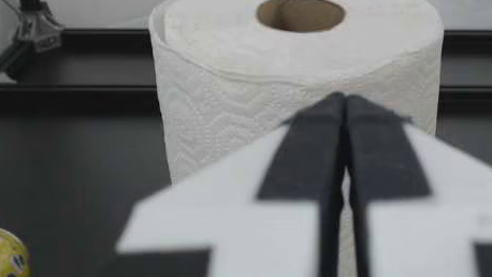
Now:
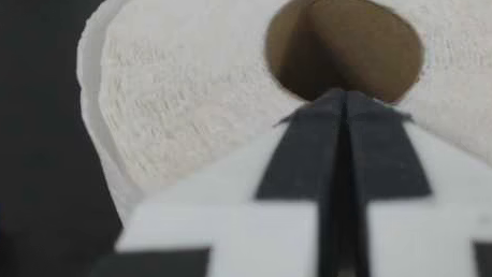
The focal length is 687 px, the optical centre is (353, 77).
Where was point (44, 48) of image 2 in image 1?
[66, 161]
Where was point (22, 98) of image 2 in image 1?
[46, 194]
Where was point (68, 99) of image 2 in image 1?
[85, 193]
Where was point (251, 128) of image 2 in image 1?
[245, 36]
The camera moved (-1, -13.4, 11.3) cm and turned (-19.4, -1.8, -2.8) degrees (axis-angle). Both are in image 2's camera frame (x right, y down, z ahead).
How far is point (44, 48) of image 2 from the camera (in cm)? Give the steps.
In image 1: (66, 161)
Lens distortion: small
With the camera's turn undone = (66, 161) rotated by (19.4, 1.8, 2.8) degrees = (88, -88)
Parallax in y = -88 - 48 = -136 px
Pixels from centre = -88 - 77 = -165 px
Depth = (focal length × move down - pixels from centre × move ahead) / parallax = (687 × (-13.4) - (-165) × 11.3) / (-136) = (-9205.8 - (-1864.5)) / (-136) = -7341.3 / (-136) = 54.0 cm
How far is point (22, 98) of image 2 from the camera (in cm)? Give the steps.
In image 1: (46, 194)
Lens distortion: small
With the camera's turn undone = (46, 194) rotated by (19.4, 1.8, 2.8) degrees = (71, -55)
Parallax in y = -55 - 98 = -153 px
Pixels from centre = -55 - 77 = -132 px
Depth = (focal length × move down - pixels from centre × move ahead) / parallax = (687 × (-13.4) - (-132) × 11.3) / (-153) = (-9205.8 - (-1491.6)) / (-153) = -7714.2 / (-153) = 50.4 cm
